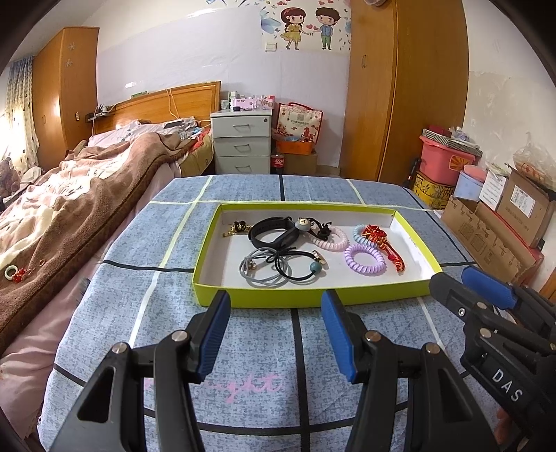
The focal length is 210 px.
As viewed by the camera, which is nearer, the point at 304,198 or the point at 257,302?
the point at 257,302

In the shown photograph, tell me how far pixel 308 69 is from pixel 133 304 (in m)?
1.892

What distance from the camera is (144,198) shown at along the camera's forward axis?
605 millimetres

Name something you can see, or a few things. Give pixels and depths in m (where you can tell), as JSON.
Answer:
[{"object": "brown blanket", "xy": [62, 216]}, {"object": "pink coil tie", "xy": [330, 238]}, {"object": "purple coil tie", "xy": [365, 259]}, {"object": "wooden wardrobe", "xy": [406, 90], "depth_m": 0.732}, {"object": "red knot charm", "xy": [380, 243], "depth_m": 0.263}, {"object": "shallow yellow-green tray", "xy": [306, 298], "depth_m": 0.188}]

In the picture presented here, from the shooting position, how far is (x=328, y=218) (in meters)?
0.312

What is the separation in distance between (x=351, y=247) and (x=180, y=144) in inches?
49.41

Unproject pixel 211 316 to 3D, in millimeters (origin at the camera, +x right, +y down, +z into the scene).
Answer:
(-28, 34, 88)

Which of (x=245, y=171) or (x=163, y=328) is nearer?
(x=163, y=328)

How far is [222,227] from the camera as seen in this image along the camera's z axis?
0.300 metres

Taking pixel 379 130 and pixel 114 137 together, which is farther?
pixel 114 137

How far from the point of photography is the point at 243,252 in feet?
0.862

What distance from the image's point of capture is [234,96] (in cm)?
143.4

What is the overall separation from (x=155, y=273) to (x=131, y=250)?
0.235 ft

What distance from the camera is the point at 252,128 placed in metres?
1.222

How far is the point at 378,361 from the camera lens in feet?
0.198

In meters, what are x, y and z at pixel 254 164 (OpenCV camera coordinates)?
(-0.142, -0.510, 1.393)

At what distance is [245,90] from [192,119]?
19.80 inches

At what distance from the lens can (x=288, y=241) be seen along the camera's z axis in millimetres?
267
